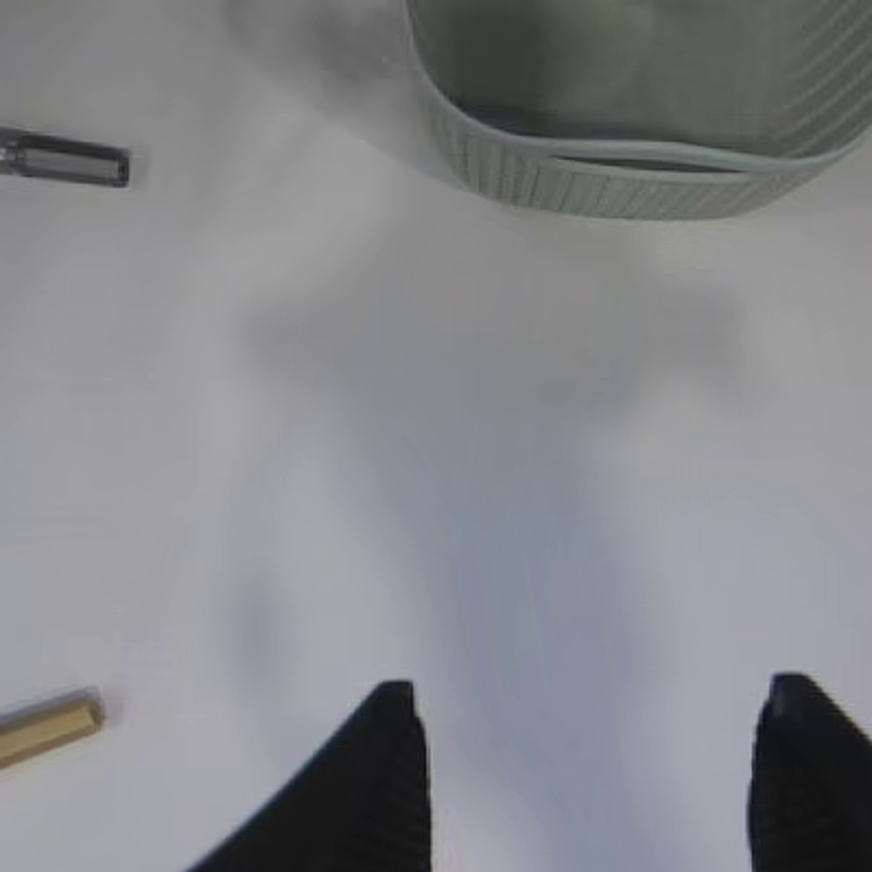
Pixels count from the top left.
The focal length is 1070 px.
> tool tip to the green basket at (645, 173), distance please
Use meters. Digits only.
0.235
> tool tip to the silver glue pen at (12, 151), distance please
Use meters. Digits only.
0.338
